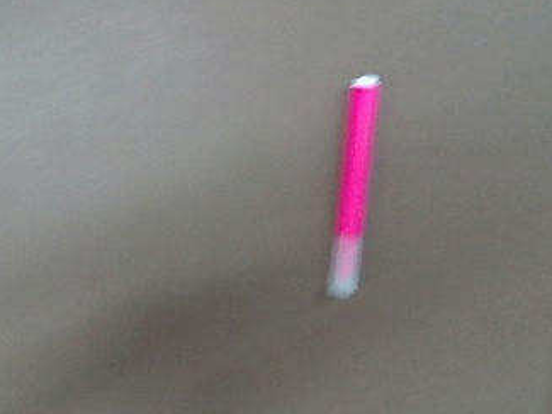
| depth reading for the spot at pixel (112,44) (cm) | 37.0 |
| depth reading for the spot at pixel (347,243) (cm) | 41.5 |
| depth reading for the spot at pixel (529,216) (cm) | 44.6 |
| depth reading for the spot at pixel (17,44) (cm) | 35.7 |
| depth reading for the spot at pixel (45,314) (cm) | 37.5 |
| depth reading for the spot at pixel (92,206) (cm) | 37.6 |
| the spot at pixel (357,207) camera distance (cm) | 41.1 |
